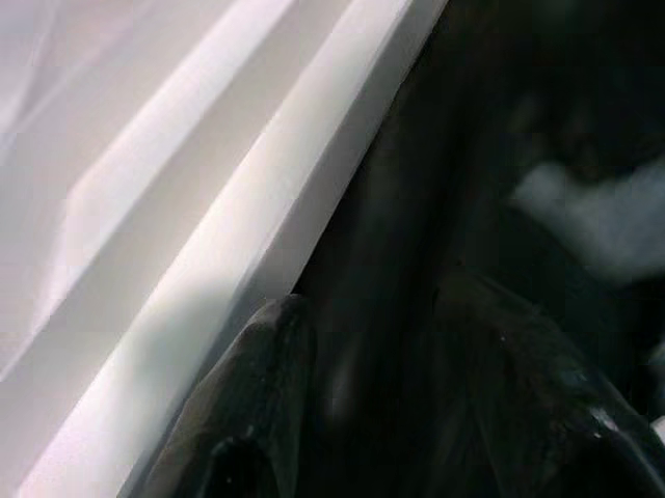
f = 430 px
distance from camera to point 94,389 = 4.4 inches.
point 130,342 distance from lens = 4.7 inches.
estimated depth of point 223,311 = 4.5 inches.
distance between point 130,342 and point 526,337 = 4.1 inches.
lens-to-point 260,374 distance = 2.6 inches.
